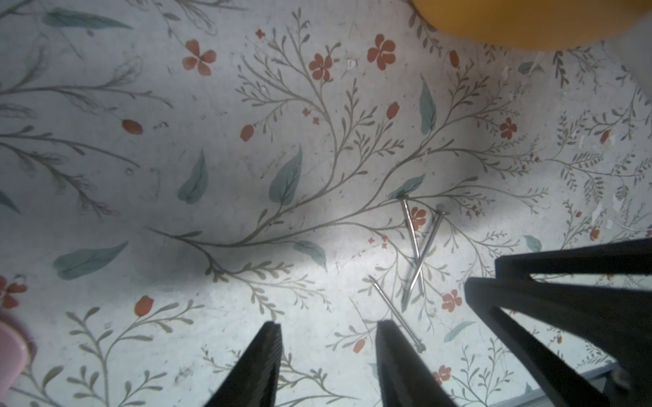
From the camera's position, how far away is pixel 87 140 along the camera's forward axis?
0.329 feet

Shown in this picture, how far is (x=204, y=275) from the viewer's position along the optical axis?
124 millimetres

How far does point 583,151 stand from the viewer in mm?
181

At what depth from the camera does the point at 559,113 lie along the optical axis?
0.548ft

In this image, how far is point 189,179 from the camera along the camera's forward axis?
113 mm

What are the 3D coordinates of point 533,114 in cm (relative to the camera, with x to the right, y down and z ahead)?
(14.7, -5.9, 16.1)

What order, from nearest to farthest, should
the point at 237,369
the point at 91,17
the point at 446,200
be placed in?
the point at 237,369 → the point at 91,17 → the point at 446,200

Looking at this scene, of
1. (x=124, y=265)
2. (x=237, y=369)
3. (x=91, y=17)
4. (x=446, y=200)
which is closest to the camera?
(x=237, y=369)

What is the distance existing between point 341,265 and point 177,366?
108mm

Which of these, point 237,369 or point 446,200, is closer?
point 237,369

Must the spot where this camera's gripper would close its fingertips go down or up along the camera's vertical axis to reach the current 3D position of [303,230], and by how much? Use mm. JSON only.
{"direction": "up", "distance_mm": 36}

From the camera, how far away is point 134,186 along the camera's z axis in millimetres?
108

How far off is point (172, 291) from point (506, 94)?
0.23 m

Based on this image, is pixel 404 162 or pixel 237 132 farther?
pixel 404 162

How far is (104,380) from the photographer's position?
0.397 feet

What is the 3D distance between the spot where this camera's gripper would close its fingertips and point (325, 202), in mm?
64

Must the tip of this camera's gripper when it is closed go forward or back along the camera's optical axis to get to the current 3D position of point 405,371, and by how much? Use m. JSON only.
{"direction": "back", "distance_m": 0.028}

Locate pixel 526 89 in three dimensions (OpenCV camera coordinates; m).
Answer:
(0.137, -0.073, 0.155)

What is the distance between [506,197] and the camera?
0.555ft

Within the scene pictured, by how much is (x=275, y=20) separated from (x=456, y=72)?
10.9 centimetres

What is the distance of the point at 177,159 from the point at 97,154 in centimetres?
3.2

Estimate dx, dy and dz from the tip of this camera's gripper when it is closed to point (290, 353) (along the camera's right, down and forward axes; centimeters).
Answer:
(-2.3, 4.0, 5.1)

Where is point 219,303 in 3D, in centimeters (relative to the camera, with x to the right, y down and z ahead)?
(-6.0, 5.3, 12.9)

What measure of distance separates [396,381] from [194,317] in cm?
11.1

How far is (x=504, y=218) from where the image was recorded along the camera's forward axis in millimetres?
173

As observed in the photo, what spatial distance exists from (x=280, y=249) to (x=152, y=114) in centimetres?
8.7
